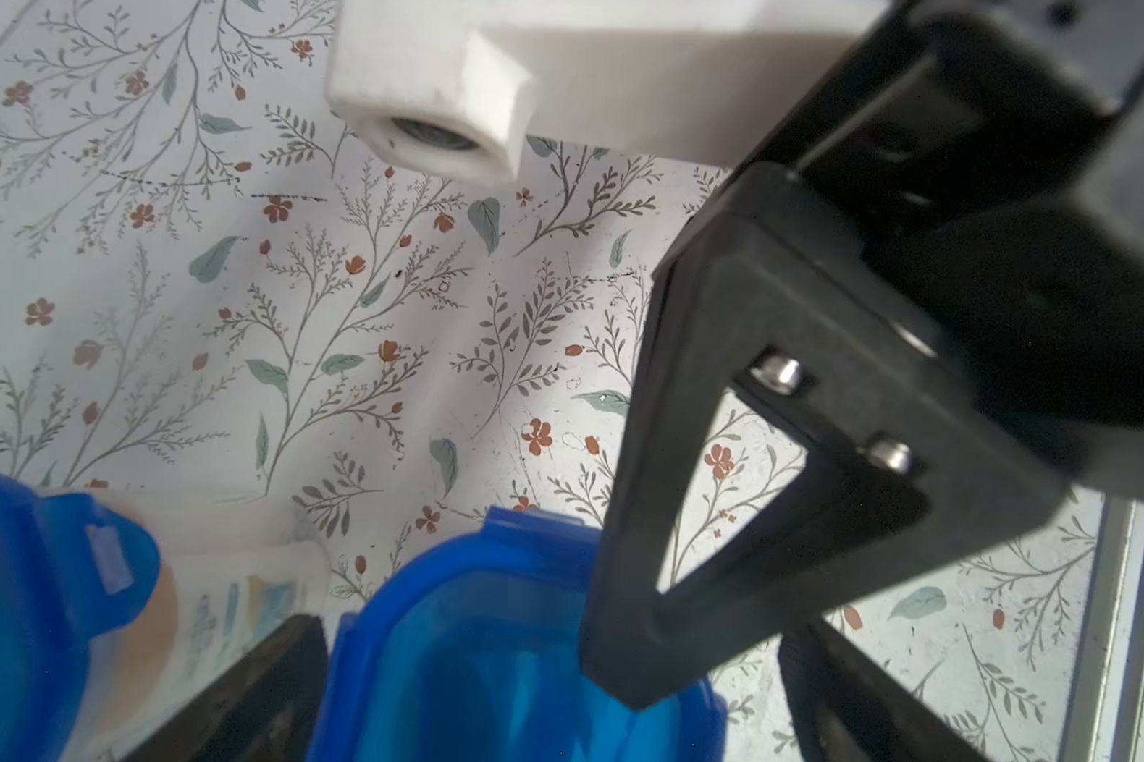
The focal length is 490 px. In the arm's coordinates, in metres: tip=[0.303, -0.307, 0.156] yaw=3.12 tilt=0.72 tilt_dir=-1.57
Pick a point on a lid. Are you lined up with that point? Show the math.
Lid: pixel (29, 572)
Where the gripper would land, going straight down: (575, 552)
Gap right in the picture ≈ -0.123 m
Gap up in the picture ≈ 0.009 m, after correcting for the viewing angle (in raw pixels, the point is below the landing spot)
Picture right, in the arm's axes = (cos(yaw), sin(yaw)) = (cos(3.12), sin(3.12)) = (-1.000, 0.022)
Picture up, in the arm's axes = (-sin(yaw), cos(yaw)) = (-0.022, -1.000)
Move = gap right × picture right + gap up × picture up = -0.123 × (-1.000, 0.022) + 0.009 × (-0.022, -1.000) = (0.123, -0.012) m
New position = tip + move = (0.303, -0.307) + (0.123, -0.012) = (0.426, -0.319) m
Length of the move = √(0.123² + (-0.012)²) = 0.124 m
Lined up (within 0.02 m)? 0.124 ≥ 0.02, so no
